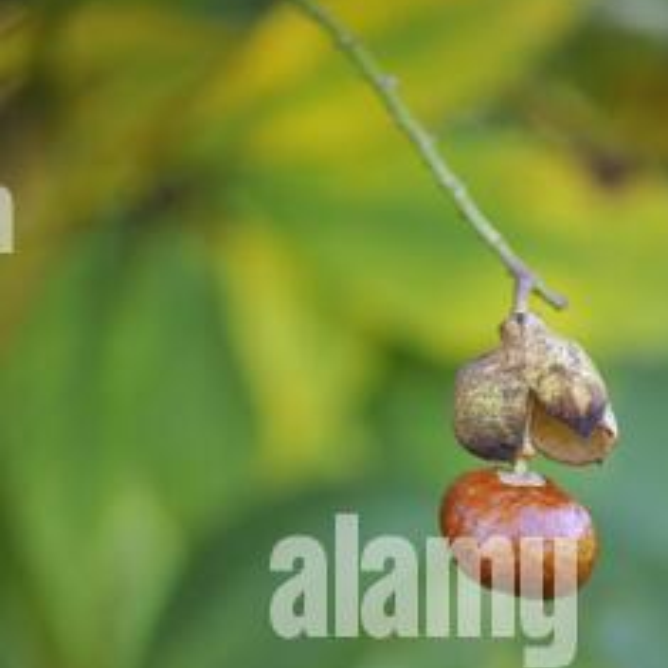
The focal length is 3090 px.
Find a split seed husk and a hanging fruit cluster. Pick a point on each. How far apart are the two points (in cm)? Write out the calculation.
Split seed husk: pixel (535, 399), depth ≈ 54.6 cm
Hanging fruit cluster: pixel (513, 433), depth ≈ 54.9 cm
Gap in the image plane ≈ 0.7 cm
Depth gap = 54.9 - 54.6 = 0.3 cm
Straight-line distance = sqrt(gap in the image plane^2 + depth gap^2) = sqrt(0.7^2 + 0.3^2) = 0.8 cm
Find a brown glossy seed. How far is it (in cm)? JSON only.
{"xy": [513, 527], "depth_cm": 53.4}
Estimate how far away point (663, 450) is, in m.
0.907
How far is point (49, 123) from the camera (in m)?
0.848
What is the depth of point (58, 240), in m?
0.852
